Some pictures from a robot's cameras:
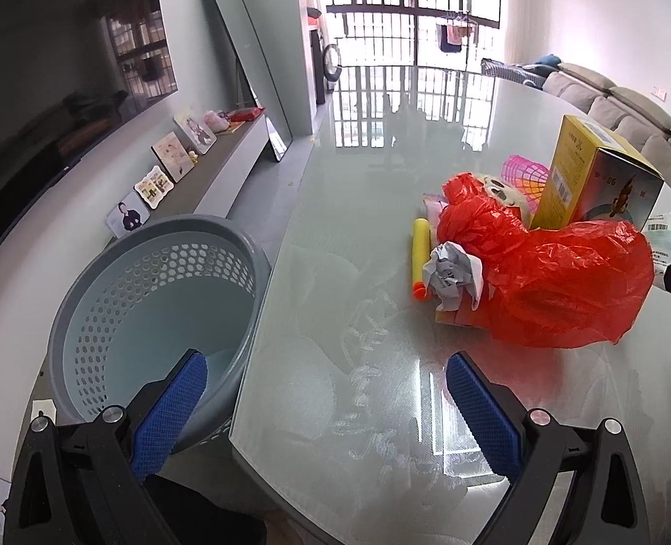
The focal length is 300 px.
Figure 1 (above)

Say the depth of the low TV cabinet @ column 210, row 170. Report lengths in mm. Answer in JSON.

{"estimate_mm": 1136}

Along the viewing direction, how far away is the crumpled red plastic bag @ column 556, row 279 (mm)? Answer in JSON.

{"estimate_mm": 103}

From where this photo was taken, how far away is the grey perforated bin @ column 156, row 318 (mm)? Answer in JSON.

{"estimate_mm": 368}

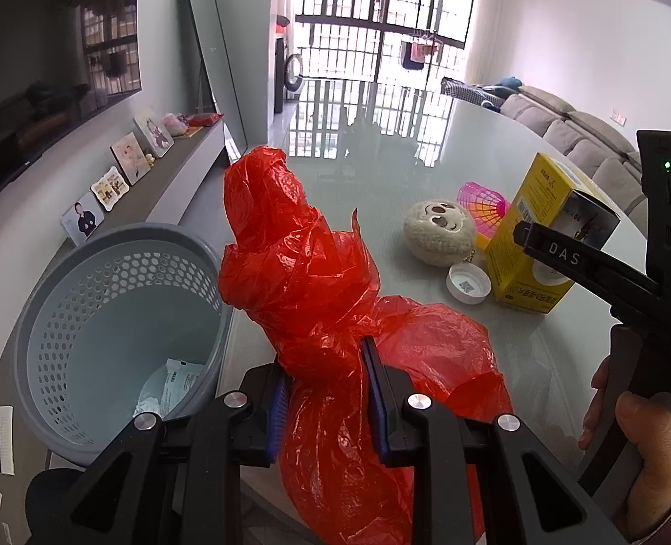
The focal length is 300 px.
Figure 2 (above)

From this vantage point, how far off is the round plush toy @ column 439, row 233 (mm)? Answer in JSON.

{"estimate_mm": 231}

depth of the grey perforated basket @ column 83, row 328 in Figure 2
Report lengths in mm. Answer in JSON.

{"estimate_mm": 279}

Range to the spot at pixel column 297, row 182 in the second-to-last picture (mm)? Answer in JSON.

{"estimate_mm": 1764}

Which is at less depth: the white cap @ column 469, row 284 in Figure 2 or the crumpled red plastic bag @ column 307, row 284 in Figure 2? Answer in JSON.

{"estimate": "crumpled red plastic bag"}

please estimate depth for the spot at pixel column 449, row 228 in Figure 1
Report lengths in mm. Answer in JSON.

{"estimate_mm": 167}

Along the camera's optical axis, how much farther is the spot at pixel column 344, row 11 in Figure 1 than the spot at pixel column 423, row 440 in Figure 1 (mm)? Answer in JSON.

{"estimate_mm": 2570}

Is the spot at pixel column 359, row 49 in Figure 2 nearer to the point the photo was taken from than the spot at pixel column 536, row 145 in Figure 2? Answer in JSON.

{"estimate": false}

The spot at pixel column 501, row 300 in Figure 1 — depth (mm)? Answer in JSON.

{"estimate_mm": 129}

